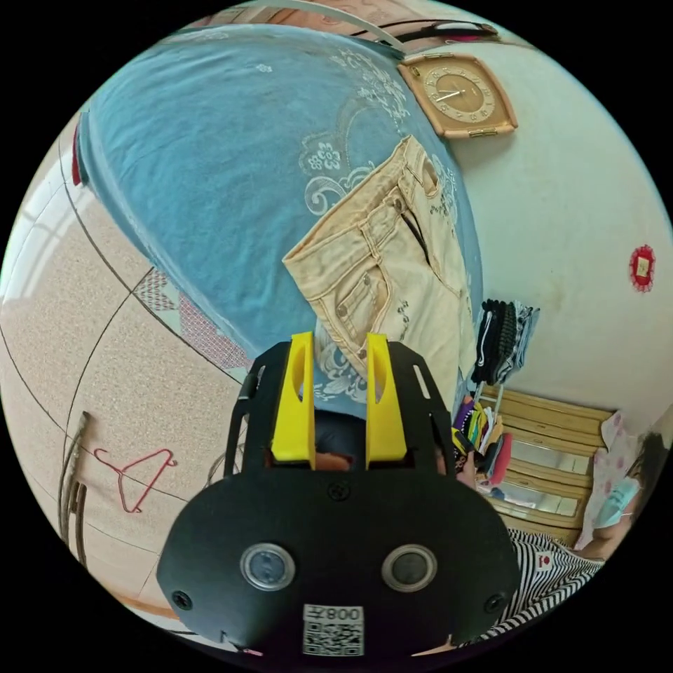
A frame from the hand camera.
how far between the spot at x=463, y=382 and the spot at x=420, y=272
Use centimeters. Answer: About 104.9 centimetres apart.
Does the camera see the spot at x=325, y=245 from a shorter distance than the spot at x=420, y=272? Answer: yes
Has the spot at x=296, y=306 got more than 10 centimetres of space between it and the camera? Answer: yes
